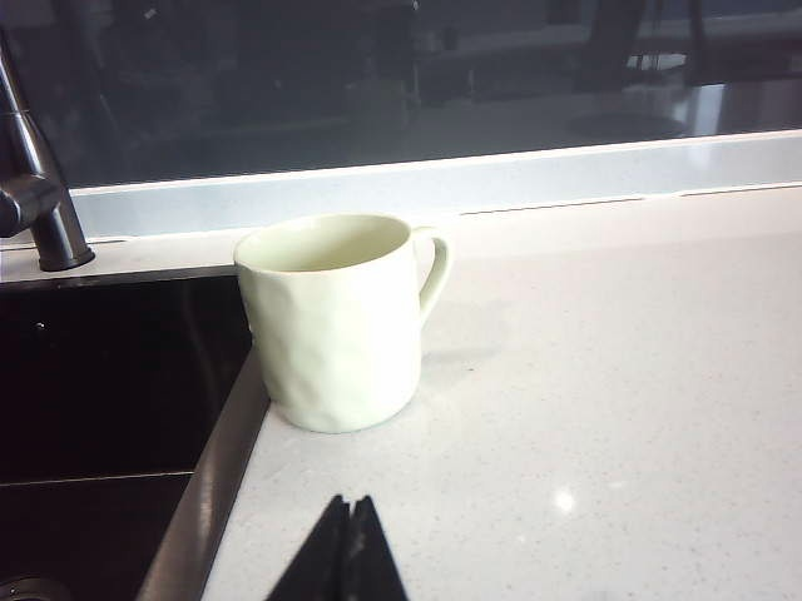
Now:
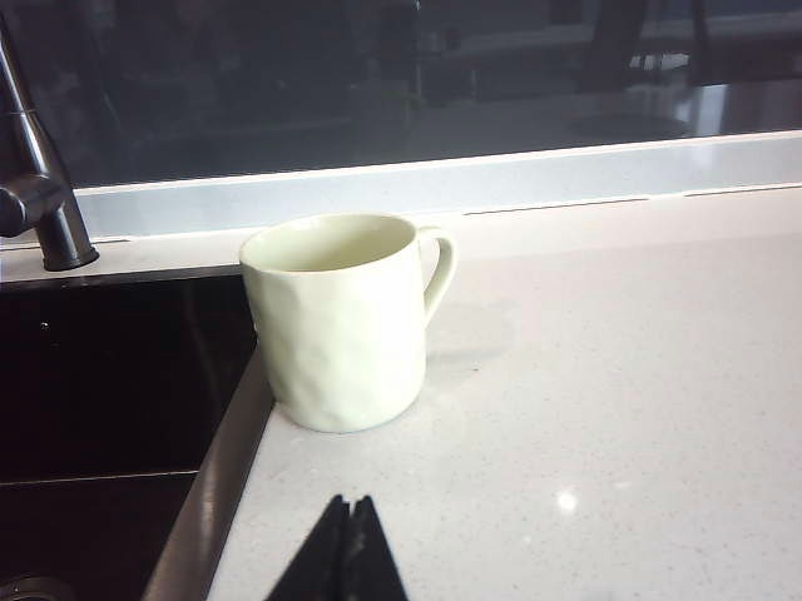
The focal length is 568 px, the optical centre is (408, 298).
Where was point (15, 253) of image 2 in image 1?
[12, 253]
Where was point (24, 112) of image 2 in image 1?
[19, 112]
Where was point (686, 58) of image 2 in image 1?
[683, 58]
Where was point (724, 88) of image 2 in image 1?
[721, 88]
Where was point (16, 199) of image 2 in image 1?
[11, 200]
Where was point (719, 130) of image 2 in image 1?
[716, 130]
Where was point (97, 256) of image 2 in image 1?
[93, 256]
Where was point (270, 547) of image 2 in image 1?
[264, 548]
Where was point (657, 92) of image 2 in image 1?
[654, 91]
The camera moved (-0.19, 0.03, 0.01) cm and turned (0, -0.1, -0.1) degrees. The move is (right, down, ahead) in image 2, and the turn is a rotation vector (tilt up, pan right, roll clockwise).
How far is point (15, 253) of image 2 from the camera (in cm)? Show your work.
Match in image 1: (12, 253)
Lens distortion: small
With the camera's turn undone = (12, 253) rotated by (0, 0.1, 0.1) degrees = (14, 252)
Shift in x = 14 − 15 = -1 px, too small to triangulate
Depth by eye ≈ 59.8 cm
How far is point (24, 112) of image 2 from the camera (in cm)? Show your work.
Match in image 1: (19, 112)
Lens distortion: small
With the camera's turn undone = (19, 112) rotated by (0, 0.1, 0.1) degrees = (21, 112)
Shift in x = 21 − 24 = -3 px, too small to triangulate
Depth by eye ≈ 49.7 cm
